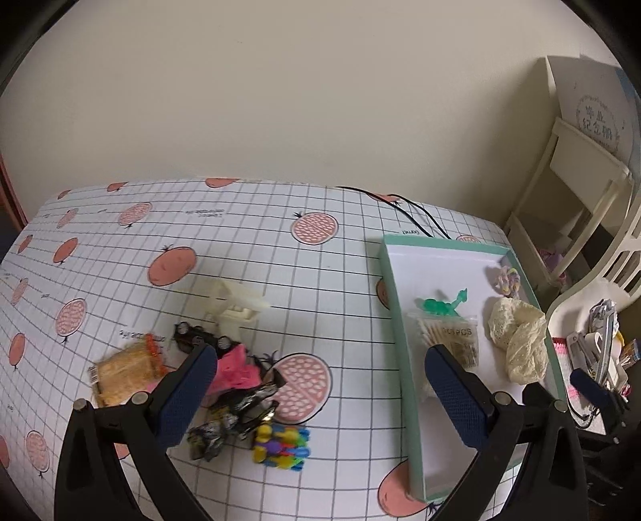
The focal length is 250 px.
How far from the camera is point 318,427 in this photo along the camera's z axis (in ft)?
0.599

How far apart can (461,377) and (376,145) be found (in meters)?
0.434

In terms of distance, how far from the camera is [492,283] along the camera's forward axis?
0.295 metres

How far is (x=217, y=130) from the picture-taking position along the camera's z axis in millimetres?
392

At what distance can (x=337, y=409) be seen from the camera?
0.194 meters

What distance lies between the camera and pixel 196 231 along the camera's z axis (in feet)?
1.032

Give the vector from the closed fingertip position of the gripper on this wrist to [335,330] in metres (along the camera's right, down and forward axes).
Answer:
(0.016, 0.020, 0.113)

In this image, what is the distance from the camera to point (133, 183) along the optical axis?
39.8 cm

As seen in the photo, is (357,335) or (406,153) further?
(406,153)

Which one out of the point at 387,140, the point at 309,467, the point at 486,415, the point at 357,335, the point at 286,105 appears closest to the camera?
the point at 486,415

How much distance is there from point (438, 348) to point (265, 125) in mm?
451

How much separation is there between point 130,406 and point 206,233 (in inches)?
11.60

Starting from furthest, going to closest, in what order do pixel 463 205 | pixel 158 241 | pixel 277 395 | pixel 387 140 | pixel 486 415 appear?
1. pixel 463 205
2. pixel 387 140
3. pixel 158 241
4. pixel 277 395
5. pixel 486 415

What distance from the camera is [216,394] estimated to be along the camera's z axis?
0.579 feet

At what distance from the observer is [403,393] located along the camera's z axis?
19.9 centimetres

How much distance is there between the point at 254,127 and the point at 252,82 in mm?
91

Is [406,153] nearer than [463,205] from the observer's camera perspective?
Yes

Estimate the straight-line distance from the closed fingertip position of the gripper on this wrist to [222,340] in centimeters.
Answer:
10.2

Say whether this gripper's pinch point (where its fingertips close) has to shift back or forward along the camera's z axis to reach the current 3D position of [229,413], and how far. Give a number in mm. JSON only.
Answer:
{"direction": "forward", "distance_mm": 26}

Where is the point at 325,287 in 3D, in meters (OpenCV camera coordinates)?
(0.007, 0.012, 0.276)

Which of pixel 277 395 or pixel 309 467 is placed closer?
pixel 309 467

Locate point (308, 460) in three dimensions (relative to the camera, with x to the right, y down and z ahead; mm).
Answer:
(-9, 153, 163)

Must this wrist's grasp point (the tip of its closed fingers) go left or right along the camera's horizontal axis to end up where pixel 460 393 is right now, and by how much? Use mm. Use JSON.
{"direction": "right", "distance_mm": 52}

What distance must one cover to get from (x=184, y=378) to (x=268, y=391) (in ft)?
0.386

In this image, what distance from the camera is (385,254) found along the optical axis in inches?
11.00

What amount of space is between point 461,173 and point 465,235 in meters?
0.154

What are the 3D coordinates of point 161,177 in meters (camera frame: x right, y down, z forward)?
(-0.371, -0.232, 0.458)
